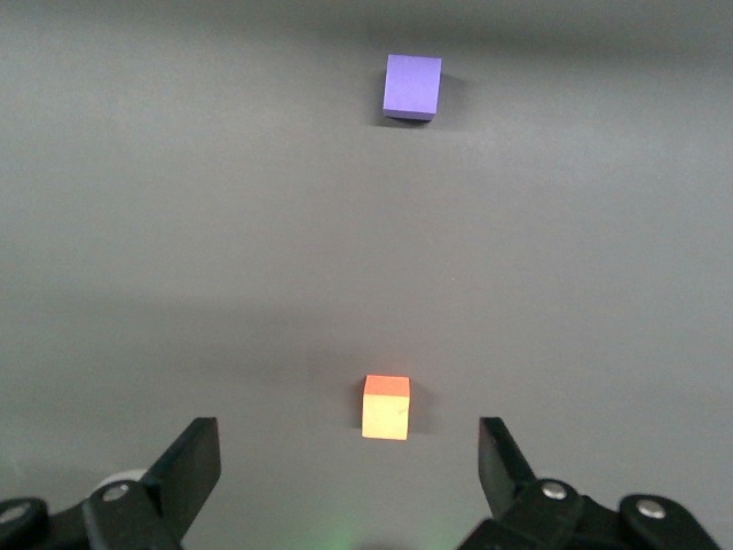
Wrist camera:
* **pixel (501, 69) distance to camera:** 21.4 inches
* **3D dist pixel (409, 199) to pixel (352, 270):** 4.8 inches
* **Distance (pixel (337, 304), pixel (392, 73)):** 11.8 inches
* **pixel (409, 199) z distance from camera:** 22.9 inches
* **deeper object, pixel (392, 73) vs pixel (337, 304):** Pixel (337, 304)
